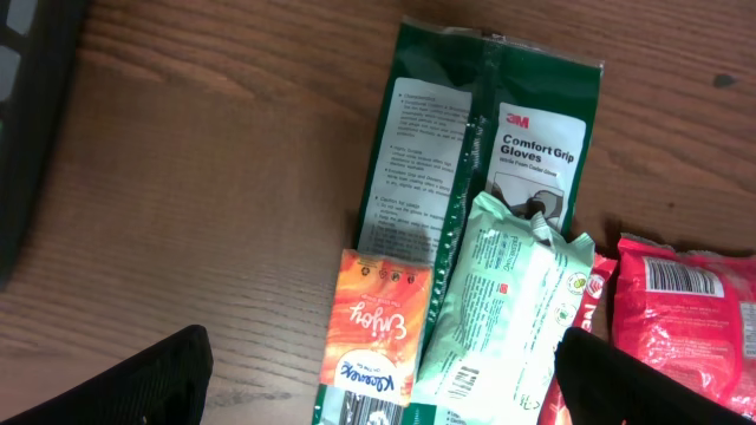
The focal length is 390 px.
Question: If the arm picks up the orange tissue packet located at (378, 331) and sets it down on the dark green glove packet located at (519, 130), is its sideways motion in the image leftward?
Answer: No.

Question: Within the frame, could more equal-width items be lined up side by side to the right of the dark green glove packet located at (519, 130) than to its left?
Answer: No.

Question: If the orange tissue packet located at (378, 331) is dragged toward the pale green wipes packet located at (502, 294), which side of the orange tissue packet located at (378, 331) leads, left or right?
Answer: Right.

